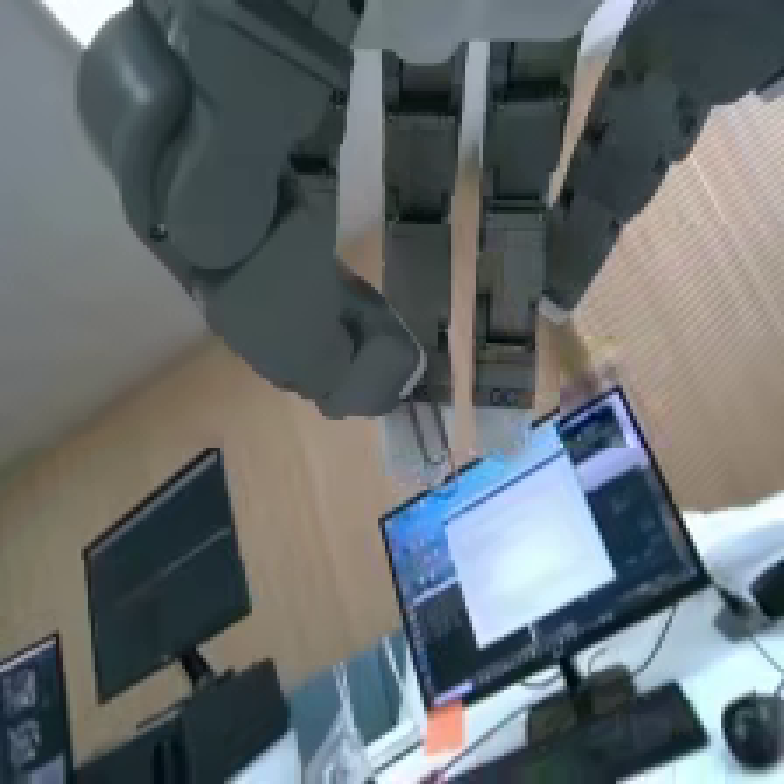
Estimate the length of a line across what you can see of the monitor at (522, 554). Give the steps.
Real size ≈ 53.5 cm
Endpoints: (402, 609), (667, 489)
Size in the image = √((667 - 402)² + (609 - 489)²) = 291 px
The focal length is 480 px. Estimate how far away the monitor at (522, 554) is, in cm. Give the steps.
Depth = focal length · real size / size in the image = 480 · 53.5 / 291 = 88.2 cm
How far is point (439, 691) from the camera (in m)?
0.930
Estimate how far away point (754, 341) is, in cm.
230.9
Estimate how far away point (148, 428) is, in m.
3.213
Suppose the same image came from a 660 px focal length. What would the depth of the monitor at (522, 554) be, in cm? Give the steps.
Depth = focal length · real size / size in the image = 660 · 53.5 / 291 = 121.3 cm
